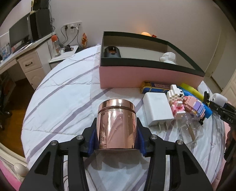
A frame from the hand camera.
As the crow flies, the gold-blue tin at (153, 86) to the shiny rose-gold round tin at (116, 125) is 10.8 cm.
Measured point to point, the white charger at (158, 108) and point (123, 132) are 6.9 cm apart.
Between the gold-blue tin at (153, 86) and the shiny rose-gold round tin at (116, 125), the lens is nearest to the shiny rose-gold round tin.
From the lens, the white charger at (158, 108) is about 11.9 cm away.
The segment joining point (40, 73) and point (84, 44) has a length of 63.1 cm.
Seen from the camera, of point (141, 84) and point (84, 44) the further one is point (84, 44).
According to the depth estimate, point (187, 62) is 22.0 cm from the camera.
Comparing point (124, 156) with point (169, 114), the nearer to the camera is point (124, 156).
